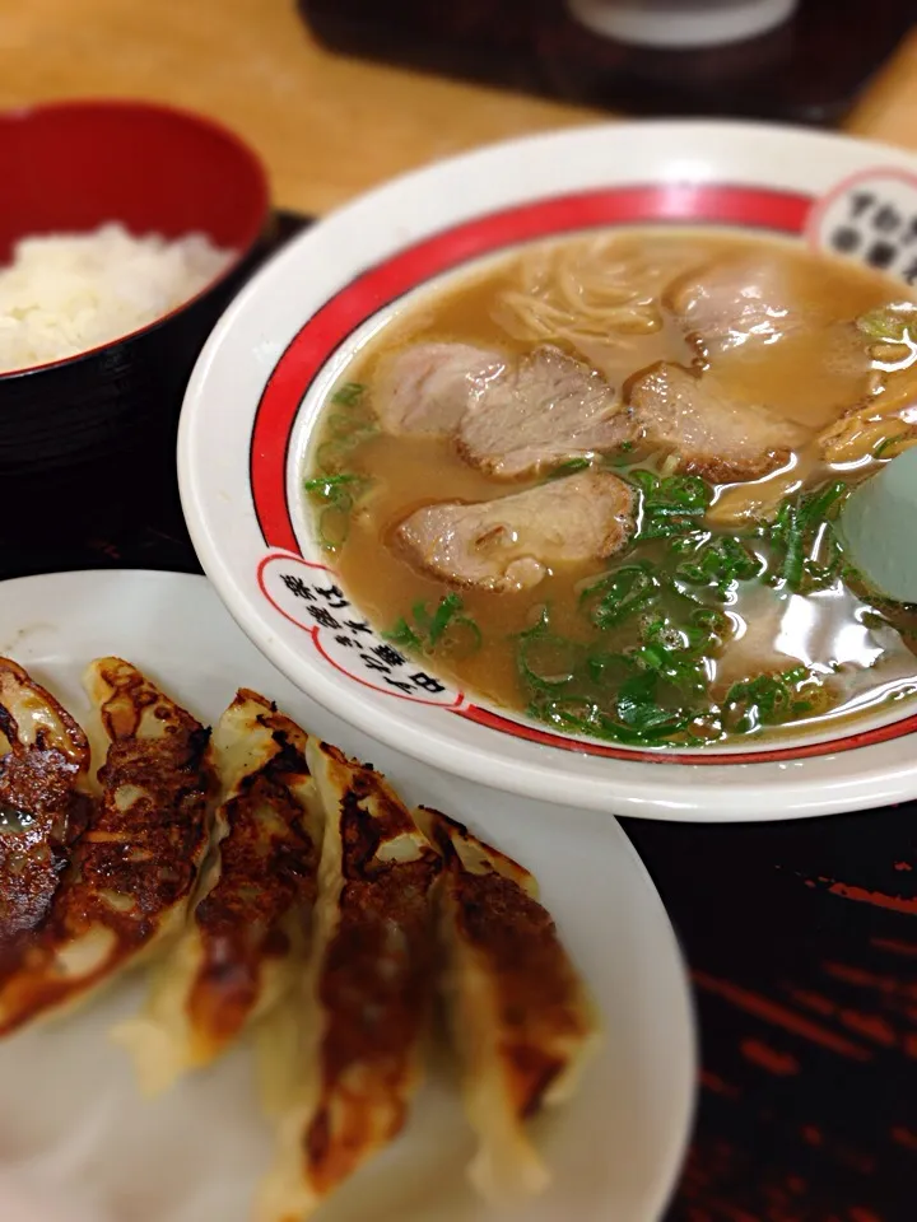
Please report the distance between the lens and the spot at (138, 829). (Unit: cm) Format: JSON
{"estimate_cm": 32.1}
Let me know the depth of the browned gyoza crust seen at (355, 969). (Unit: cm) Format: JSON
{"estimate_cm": 29.6}
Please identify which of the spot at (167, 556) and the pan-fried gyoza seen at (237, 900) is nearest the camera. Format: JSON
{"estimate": "pan-fried gyoza seen at (237, 900)"}
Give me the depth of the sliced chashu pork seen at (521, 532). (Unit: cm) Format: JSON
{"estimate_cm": 34.7}
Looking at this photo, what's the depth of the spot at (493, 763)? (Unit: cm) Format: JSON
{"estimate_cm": 27.9}
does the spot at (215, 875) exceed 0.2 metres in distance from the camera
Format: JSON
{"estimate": true}
